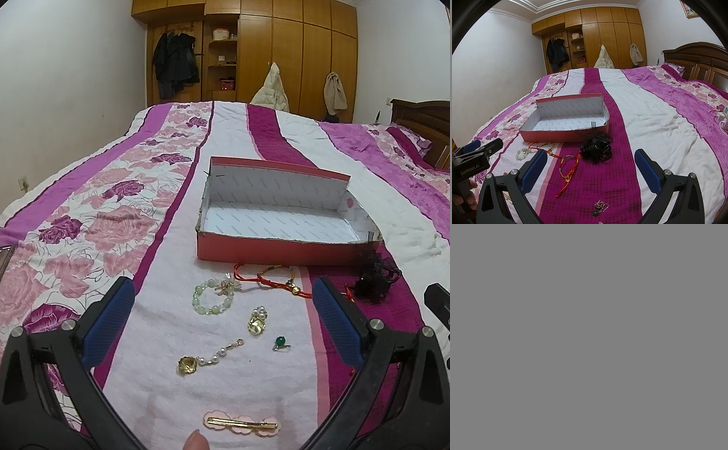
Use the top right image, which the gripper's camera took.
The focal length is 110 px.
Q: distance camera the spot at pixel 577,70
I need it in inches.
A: 48.9
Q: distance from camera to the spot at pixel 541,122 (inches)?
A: 16.0
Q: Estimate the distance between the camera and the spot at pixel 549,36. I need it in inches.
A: 94.8
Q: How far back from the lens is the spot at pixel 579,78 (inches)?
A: 44.7
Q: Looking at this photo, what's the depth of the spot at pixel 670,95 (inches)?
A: 20.8
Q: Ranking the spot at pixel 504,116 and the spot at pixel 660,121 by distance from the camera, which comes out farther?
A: spot at pixel 504,116
